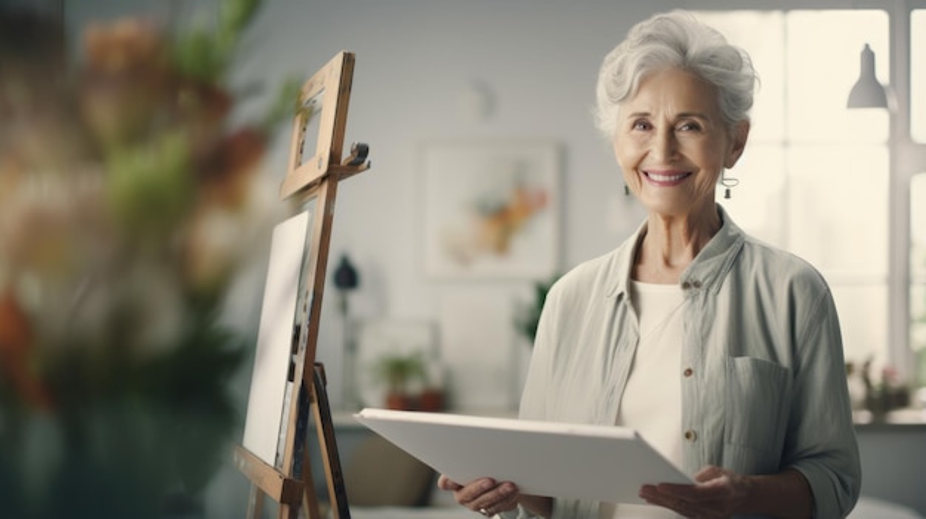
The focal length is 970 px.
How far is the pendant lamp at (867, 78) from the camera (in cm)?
424.2
